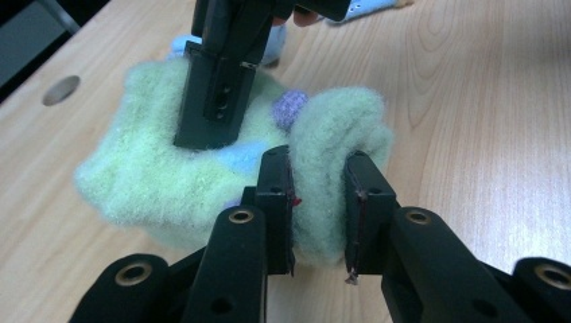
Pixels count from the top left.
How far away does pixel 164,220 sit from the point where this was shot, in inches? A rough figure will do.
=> 4 inches.
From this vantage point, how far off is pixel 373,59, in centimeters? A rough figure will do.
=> 24 centimeters.
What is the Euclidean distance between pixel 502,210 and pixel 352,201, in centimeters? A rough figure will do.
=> 12 centimeters.
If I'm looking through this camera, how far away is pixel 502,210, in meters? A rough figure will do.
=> 0.15 meters.
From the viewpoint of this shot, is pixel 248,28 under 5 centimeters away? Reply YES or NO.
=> NO.
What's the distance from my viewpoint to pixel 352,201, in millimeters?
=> 83 millimeters.
